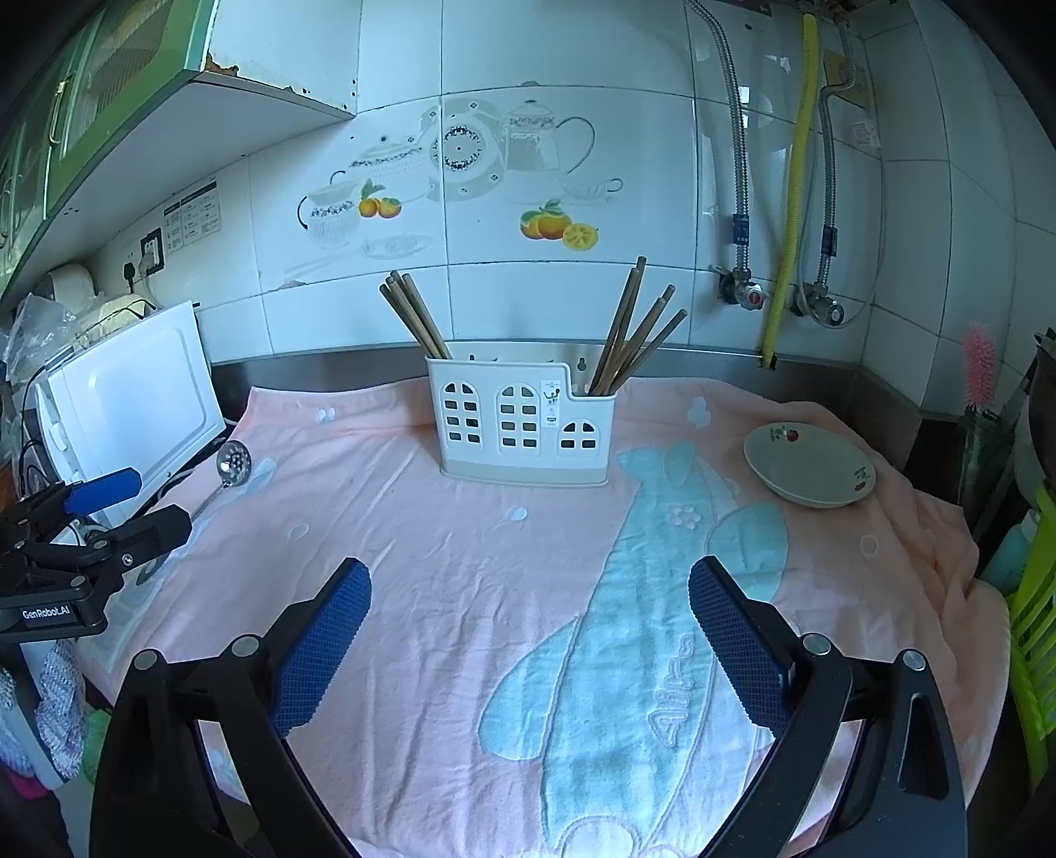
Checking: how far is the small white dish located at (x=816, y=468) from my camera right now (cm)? 42.7 cm
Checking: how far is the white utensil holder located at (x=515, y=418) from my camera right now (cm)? 41.1 cm
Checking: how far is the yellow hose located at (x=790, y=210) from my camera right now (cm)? 36.6 cm
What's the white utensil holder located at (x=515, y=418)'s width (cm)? 18.7 cm
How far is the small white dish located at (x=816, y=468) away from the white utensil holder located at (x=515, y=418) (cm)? 38.9 cm
